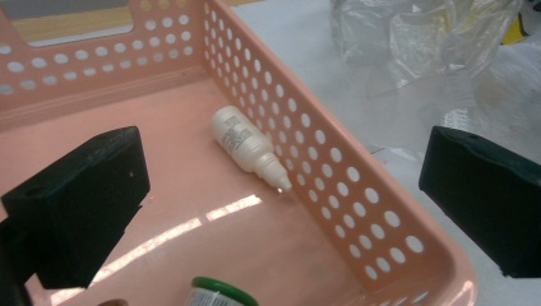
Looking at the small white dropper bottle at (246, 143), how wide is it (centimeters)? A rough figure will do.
3
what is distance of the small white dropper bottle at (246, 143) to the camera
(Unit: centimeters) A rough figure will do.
21
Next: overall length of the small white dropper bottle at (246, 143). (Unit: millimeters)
83
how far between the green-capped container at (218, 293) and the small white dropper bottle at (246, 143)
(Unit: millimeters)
104
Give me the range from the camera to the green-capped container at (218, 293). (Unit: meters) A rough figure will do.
0.14
